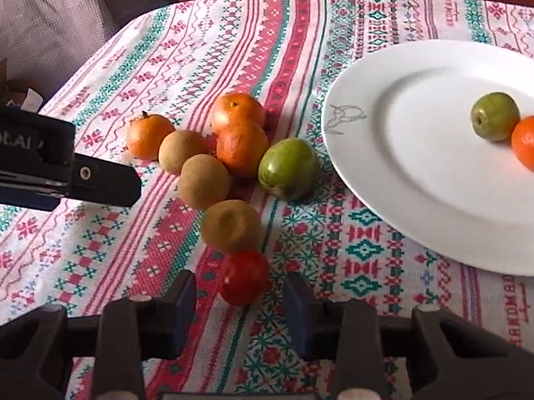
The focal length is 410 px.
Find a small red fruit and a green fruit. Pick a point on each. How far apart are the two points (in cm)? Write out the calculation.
Small red fruit: at (244, 277), depth ~ 16.8 cm
Green fruit: at (495, 117), depth ~ 19.4 cm
Difference in the image plane ~ 15.9 cm
Depth difference = 19.4 - 16.8 = 2.6 cm
Straight-line distance = sqrt(difference in the image plane**2 + depth difference**2) = sqrt(15.9**2 + 2.6**2) = 16.1 cm
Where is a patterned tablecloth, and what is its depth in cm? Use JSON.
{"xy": [381, 255], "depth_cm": 17.5}
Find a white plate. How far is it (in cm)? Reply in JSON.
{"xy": [409, 166], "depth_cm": 20.6}
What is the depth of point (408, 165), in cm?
20.7
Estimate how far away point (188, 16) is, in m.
0.395
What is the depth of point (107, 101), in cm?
32.5
